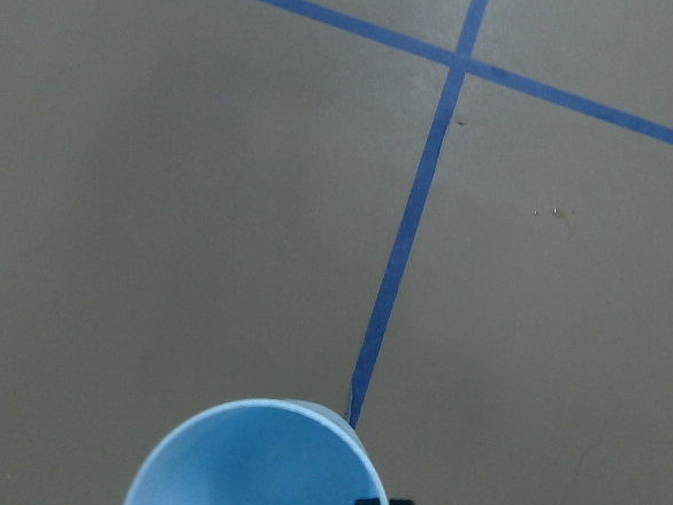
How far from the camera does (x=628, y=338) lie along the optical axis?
30.6 cm

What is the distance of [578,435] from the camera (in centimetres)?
29.5

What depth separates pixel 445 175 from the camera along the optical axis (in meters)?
0.309

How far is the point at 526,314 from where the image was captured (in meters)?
0.302

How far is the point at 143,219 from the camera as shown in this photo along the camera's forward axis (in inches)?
11.33

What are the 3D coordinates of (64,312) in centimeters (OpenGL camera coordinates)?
(-14.1, -3.1, -27.7)

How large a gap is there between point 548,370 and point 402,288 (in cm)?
9.5

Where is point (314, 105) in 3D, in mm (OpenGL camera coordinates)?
(-13, 86, -308)

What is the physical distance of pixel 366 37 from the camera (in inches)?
12.49

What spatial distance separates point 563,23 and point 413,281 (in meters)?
0.194

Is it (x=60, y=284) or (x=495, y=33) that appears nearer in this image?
(x=60, y=284)

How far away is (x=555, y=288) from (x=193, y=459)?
217 millimetres

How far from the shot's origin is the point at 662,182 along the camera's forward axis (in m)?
0.324

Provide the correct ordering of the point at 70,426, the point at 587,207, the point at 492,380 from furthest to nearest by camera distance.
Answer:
the point at 587,207 > the point at 492,380 > the point at 70,426

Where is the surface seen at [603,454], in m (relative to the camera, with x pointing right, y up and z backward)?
(0.148, -0.112, -0.295)

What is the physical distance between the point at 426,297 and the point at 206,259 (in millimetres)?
123

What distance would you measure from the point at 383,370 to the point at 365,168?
11.4 centimetres

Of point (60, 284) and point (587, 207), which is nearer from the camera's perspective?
point (60, 284)

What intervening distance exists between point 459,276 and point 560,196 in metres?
0.081

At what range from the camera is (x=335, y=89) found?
0.310 meters

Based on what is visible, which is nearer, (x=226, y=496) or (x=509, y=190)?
(x=226, y=496)

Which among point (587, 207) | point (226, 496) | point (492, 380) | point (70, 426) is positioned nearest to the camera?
point (226, 496)

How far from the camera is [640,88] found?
1.089ft
